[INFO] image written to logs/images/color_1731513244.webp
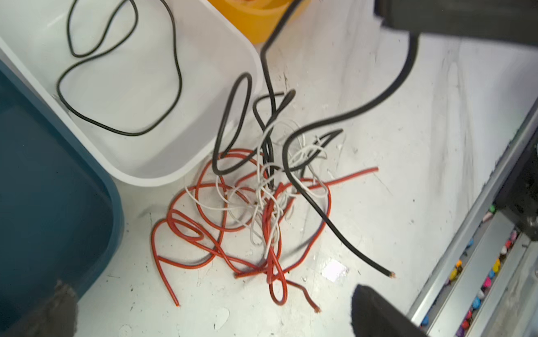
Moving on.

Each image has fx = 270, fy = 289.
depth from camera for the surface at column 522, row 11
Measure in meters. 0.093 m.
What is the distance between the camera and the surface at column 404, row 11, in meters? 0.095 m.
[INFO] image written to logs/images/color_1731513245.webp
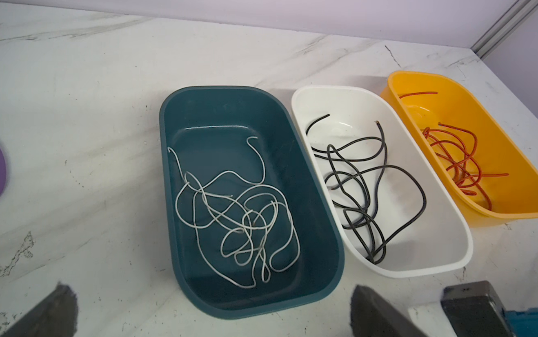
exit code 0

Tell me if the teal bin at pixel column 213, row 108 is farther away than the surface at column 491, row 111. No.
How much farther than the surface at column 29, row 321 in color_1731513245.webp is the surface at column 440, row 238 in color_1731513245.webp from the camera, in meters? 0.308 m.
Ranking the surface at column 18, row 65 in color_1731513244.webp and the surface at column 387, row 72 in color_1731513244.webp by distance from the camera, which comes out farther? The surface at column 387, row 72 in color_1731513244.webp.
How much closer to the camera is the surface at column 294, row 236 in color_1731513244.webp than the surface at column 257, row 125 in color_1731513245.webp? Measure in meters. 0.108 m.
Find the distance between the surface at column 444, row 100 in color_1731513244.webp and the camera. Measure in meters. 0.378 m.
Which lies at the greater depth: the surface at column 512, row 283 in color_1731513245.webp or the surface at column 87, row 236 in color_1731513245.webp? The surface at column 512, row 283 in color_1731513245.webp.
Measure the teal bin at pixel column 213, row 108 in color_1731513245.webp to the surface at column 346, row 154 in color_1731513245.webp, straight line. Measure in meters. 0.215 m.
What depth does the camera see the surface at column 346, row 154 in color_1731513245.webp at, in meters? 0.449 m.
